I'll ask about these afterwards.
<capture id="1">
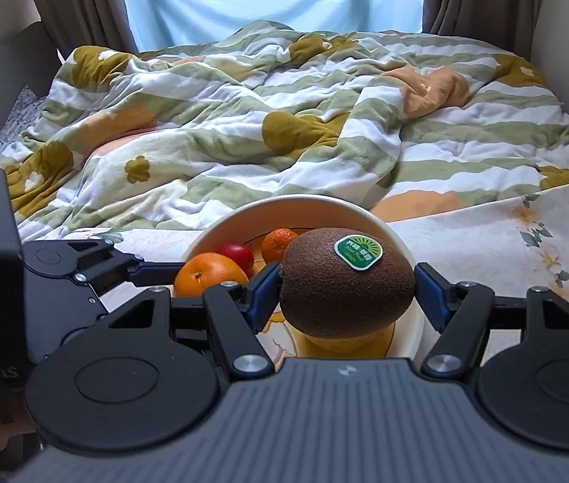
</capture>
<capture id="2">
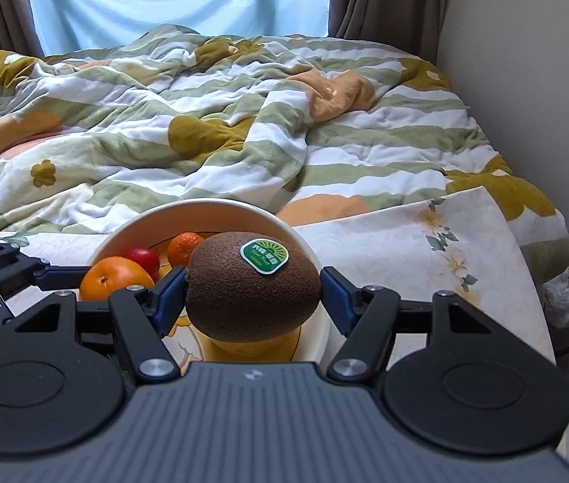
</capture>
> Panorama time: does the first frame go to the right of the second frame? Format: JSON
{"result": "no"}
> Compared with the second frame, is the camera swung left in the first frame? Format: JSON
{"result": "yes"}
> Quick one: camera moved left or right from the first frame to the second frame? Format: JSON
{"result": "right"}
